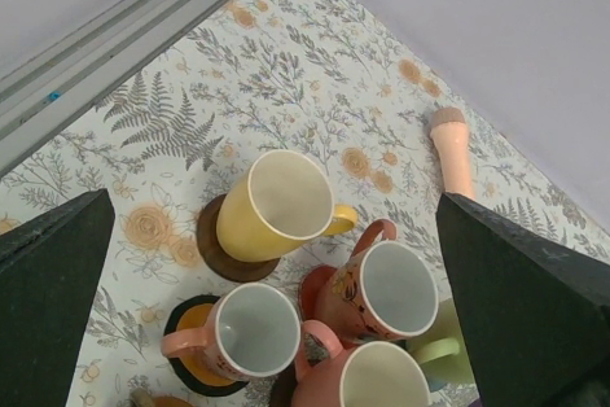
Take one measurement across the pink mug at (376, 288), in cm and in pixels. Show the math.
True size ≈ 8.8 cm
Edge pixels: (345, 265), (429, 327)
Apparent size = √((429 - 345)² + (327 - 265)²) = 104 px
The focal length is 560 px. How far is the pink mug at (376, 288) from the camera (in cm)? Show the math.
Distance = focal length × true size / apparent size = 560 × 8.8 / 104 = 47.4 cm
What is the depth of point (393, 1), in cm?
80.0
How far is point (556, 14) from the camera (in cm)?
69.6
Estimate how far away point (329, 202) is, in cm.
47.7
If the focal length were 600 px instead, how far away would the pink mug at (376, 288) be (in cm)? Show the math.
Distance = focal length × true size / apparent size = 600 × 8.8 / 104 = 50.8 cm
